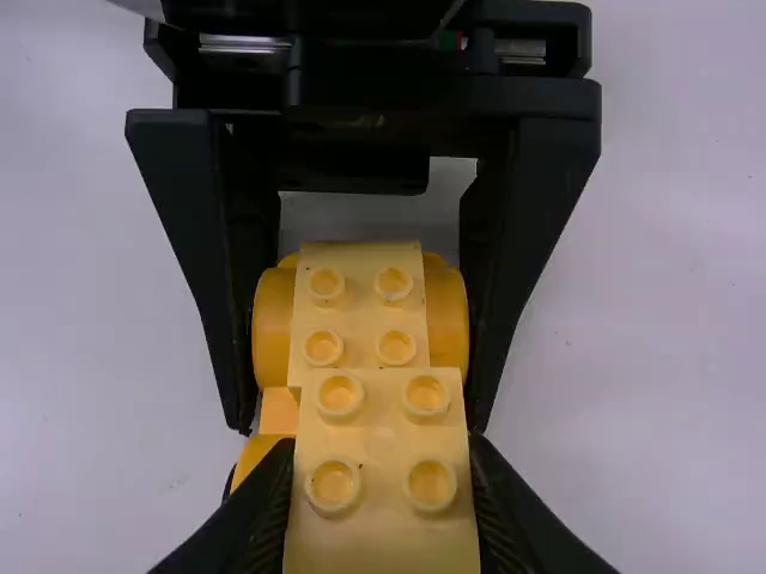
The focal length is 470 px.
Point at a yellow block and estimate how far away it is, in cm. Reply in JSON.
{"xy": [381, 502], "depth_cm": 8.0}
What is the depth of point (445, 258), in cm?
16.6
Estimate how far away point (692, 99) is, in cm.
20.6
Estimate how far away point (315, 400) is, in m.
0.089
